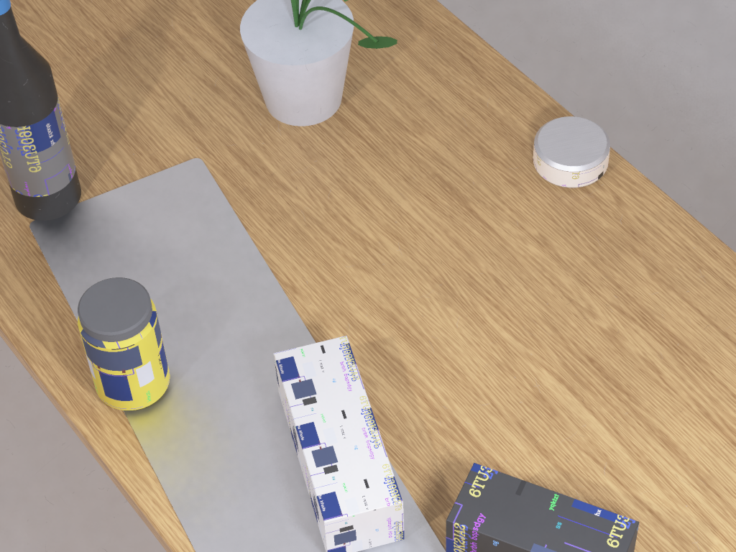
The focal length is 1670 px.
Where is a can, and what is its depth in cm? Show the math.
Position in the image: (571, 152)
Edges: (533, 152), (609, 152)
Apparent span = 609 - 533 = 76 px
Real span ~ 8.4 cm
Depth = focal length * real span / apparent span = 1670 * 8.4 / 76 = 184.6 cm
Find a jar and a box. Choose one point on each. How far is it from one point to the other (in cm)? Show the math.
Jar: pixel (123, 343), depth ~ 161.7 cm
Box: pixel (339, 447), depth ~ 158.7 cm
Offset in the image plane ~ 23.1 cm
Depth offset = 161.7 - 158.7 = 3.0 cm
Straight-line distance = sqrt(offset in the image plane**2 + depth offset**2) = sqrt(23.1**2 + 3.0**2) = 23.3 cm
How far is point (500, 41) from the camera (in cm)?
304.7
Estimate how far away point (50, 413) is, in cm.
256.4
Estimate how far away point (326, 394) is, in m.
1.63
